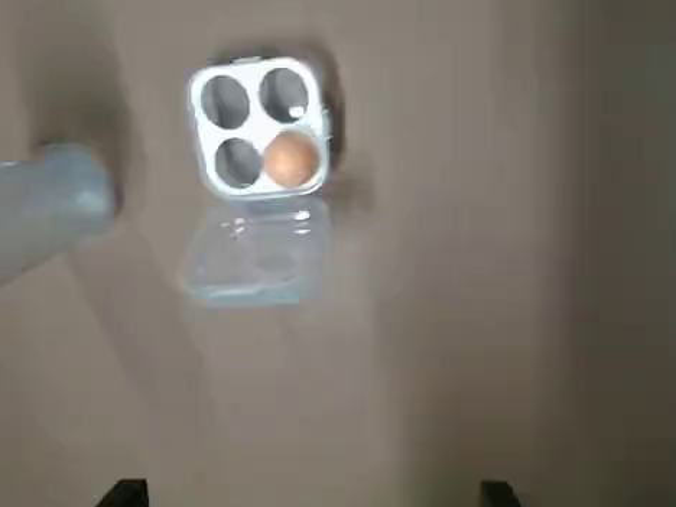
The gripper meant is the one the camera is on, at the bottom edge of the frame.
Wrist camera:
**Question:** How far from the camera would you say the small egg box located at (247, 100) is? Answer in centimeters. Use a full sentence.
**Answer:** The small egg box has a depth from the camera of 43.2 centimetres.

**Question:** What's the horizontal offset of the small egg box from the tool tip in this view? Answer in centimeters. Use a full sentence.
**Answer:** Lining my fingers up with the small egg box takes a sideways move of 7.4 centimetres to the left.

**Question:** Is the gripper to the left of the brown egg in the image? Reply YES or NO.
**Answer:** NO

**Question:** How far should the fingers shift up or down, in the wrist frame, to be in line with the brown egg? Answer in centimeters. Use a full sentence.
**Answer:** In the wrist view, the vertical jog that puts the tool tip in line with the brown egg is 12.9 centimetres up.

